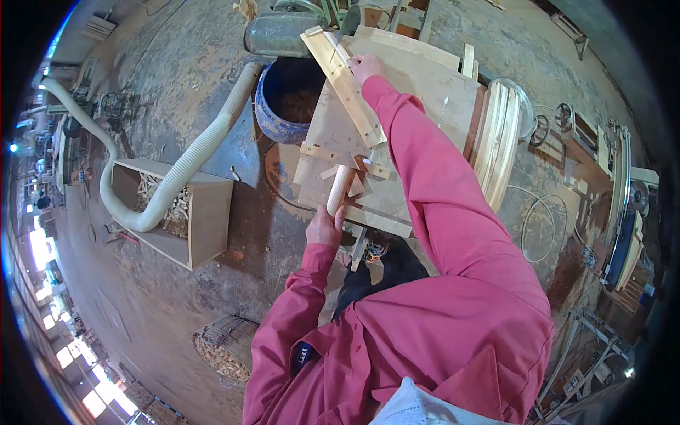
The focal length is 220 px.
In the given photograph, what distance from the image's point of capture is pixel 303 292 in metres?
0.448

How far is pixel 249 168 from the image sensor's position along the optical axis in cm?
146.0

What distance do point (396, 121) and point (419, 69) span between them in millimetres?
310

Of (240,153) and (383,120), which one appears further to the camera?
(240,153)

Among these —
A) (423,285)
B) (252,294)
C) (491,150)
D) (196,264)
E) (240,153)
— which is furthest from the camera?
(252,294)

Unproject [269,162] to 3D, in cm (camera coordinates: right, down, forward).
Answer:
(-49.5, -36.1, 143.0)

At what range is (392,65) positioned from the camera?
504 millimetres

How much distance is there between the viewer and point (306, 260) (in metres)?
0.527

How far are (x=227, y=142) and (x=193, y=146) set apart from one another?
49.2cm

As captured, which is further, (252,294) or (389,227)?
(252,294)

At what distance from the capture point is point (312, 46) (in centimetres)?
49.2

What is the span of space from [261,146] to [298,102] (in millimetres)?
437

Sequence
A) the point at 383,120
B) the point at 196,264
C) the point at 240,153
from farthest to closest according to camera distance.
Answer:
the point at 240,153
the point at 196,264
the point at 383,120

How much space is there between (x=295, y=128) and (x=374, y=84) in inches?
18.72

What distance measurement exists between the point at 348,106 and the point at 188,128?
5.687 feet

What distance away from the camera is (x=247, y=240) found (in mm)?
1578

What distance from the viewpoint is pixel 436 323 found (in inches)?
7.97

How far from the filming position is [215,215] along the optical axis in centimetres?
126.5

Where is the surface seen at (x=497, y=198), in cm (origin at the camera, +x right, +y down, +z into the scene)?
(45.0, -4.5, 51.0)

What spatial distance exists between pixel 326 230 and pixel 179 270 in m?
2.064

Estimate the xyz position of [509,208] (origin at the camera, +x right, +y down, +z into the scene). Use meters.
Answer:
(1.316, -0.042, 1.334)

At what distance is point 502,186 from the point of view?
50.6cm

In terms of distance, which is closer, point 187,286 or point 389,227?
point 389,227
